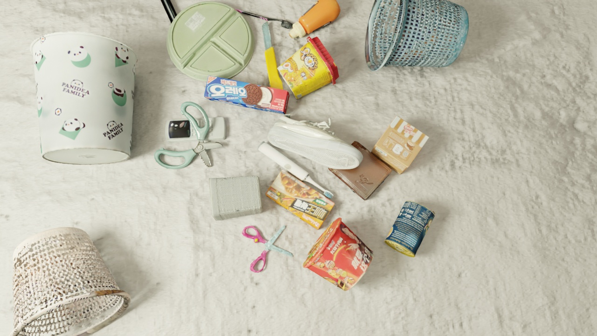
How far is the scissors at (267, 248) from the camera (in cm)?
100.8
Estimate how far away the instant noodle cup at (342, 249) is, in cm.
94.8
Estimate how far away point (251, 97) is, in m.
1.044
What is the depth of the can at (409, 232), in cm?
98.7
